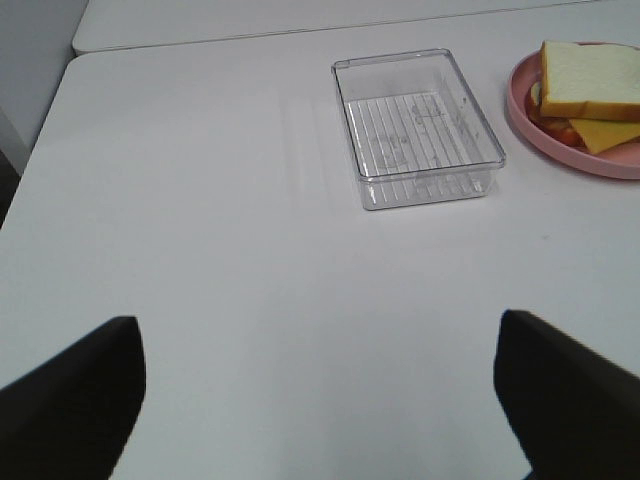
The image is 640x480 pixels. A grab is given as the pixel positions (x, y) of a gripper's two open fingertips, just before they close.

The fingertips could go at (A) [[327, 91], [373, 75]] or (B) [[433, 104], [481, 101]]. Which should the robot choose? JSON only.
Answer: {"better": "B", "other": "slips"}

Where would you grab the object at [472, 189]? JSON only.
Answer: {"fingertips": [[439, 115], [485, 110]]}

